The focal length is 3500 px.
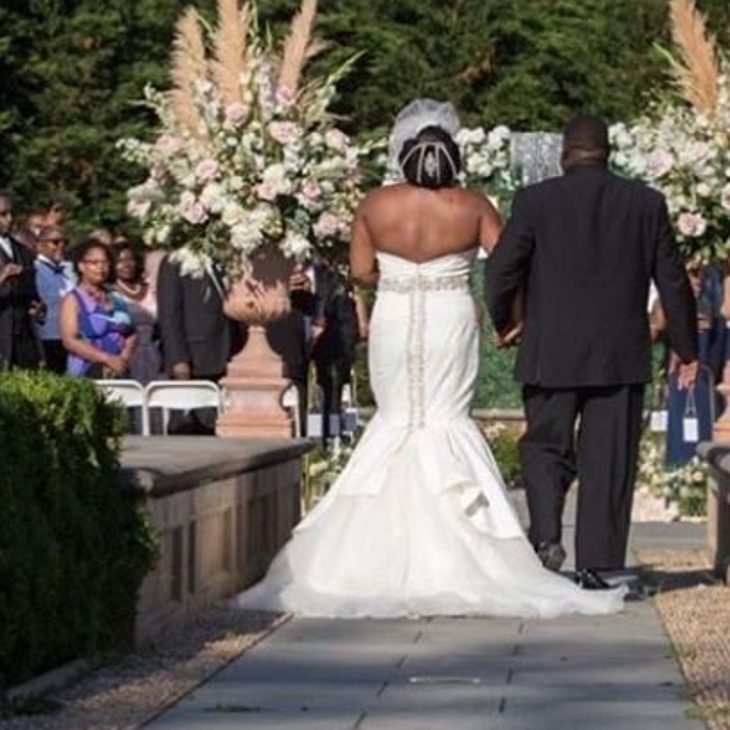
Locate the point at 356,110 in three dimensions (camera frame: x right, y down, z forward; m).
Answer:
(-0.12, -3.74, 51.48)

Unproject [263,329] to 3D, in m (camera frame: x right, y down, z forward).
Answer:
(-0.54, -0.19, 18.63)

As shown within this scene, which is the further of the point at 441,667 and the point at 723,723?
the point at 441,667

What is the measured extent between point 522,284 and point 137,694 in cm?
466

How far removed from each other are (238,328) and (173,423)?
7.23ft

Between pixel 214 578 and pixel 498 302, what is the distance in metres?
1.68

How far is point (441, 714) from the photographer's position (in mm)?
9864

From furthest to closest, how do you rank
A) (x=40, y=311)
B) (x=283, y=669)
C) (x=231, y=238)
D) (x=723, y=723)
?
(x=40, y=311)
(x=231, y=238)
(x=283, y=669)
(x=723, y=723)

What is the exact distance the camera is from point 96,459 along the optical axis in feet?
38.7

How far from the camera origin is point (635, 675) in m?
11.2

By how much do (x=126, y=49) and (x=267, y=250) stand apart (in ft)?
107

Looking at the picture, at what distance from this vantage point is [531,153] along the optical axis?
126 ft

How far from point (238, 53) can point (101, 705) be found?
818cm

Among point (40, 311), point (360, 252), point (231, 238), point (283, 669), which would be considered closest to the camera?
point (283, 669)

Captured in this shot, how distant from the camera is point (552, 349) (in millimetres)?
14488

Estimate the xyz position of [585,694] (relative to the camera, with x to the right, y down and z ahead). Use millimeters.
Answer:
(661, 989, 10519)

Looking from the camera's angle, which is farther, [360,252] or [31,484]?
[360,252]

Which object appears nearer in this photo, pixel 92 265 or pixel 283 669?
pixel 283 669

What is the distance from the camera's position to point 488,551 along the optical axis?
1432 cm

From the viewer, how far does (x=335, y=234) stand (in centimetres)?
1789

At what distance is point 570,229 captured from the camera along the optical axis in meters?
14.6

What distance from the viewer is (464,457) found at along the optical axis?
14.7 m

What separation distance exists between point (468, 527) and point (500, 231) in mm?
1300
